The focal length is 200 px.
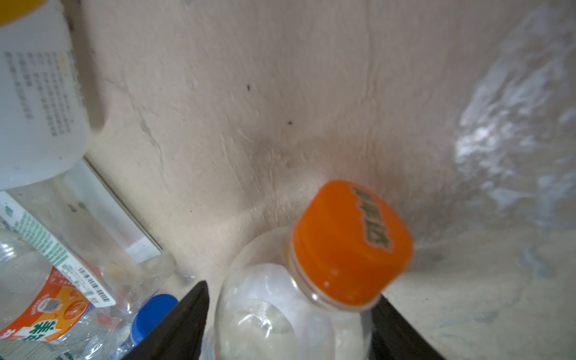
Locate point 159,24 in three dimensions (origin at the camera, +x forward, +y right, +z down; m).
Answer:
(0.085, -0.053, -0.060)

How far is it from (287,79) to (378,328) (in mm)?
94

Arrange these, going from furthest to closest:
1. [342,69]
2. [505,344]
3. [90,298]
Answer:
[90,298], [505,344], [342,69]

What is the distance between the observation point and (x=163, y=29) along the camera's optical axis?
0.280 feet

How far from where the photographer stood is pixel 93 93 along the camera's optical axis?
11.8cm

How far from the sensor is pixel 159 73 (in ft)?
0.313

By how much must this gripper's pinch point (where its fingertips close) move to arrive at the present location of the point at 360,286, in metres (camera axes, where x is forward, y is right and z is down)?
(-0.028, 0.026, -0.017)

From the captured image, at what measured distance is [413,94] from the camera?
0.065 meters

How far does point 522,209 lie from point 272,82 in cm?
9.6

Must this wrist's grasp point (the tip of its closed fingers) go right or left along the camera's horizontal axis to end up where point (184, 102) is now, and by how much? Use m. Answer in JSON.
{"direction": "left", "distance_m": 0.047}

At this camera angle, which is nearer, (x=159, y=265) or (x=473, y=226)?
(x=473, y=226)

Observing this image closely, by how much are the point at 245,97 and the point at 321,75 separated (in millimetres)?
33

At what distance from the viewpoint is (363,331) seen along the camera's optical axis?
0.248 ft

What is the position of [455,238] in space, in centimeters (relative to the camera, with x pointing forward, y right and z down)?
(8.0, 6.7, 2.2)

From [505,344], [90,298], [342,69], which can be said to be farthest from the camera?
[90,298]

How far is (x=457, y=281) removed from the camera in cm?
8.8

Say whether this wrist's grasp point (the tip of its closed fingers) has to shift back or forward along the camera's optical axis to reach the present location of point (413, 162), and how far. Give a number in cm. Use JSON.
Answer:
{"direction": "back", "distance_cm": 2.1}

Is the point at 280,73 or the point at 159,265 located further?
the point at 159,265

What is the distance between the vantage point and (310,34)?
0.067 metres

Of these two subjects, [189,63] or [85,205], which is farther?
[85,205]

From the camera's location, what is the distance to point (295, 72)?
0.074 meters

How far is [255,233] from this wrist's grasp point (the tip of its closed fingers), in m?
0.037

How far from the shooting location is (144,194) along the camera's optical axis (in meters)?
0.145

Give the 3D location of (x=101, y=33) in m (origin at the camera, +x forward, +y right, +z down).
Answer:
(0.098, -0.088, -0.065)

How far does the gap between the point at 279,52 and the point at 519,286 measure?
12.5 centimetres

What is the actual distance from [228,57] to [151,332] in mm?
94

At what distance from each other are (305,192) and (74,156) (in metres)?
0.123
